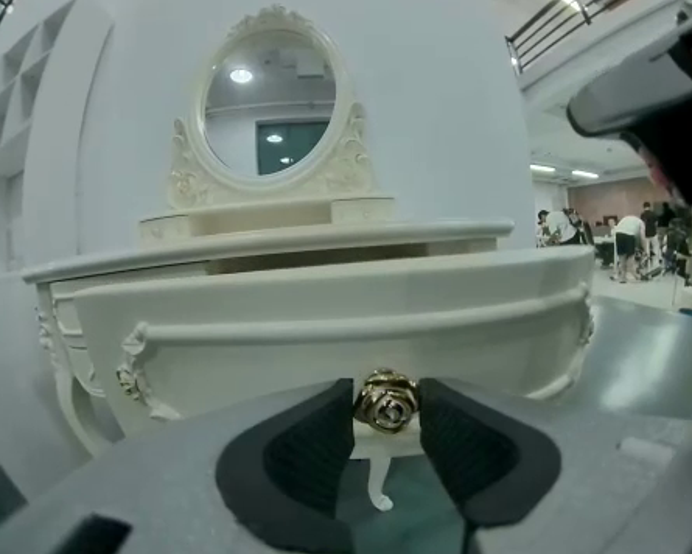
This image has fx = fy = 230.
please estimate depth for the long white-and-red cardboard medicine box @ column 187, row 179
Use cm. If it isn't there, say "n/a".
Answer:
n/a
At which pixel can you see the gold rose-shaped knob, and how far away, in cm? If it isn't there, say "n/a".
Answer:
column 387, row 402, 10.6 cm
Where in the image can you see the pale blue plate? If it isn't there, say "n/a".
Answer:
n/a
